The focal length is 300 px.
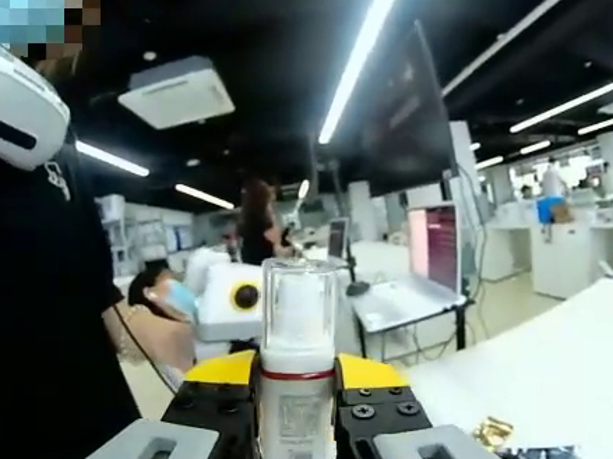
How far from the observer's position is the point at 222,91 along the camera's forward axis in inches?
98.97

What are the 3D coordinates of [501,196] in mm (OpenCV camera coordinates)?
(3648, -588, 4612)

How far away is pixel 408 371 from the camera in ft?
2.027

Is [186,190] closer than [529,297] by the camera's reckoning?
No

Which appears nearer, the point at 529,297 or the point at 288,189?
the point at 529,297

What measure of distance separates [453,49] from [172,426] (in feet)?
11.524

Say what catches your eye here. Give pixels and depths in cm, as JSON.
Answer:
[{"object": "tall bottle", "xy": [296, 402], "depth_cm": 9.8}]

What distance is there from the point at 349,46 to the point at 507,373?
111.23 inches

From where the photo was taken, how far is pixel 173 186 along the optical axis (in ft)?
17.006

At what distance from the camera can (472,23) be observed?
77.19 inches

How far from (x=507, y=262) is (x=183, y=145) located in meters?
4.962

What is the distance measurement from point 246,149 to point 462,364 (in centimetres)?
469.5

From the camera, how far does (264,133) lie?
4236mm

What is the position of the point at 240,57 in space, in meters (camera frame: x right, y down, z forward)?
(-0.616, -1.622, 2.403)

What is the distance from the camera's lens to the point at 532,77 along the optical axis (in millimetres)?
2794

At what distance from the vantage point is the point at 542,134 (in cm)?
418.0

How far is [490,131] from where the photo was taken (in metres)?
4.617

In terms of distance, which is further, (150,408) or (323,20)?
(323,20)
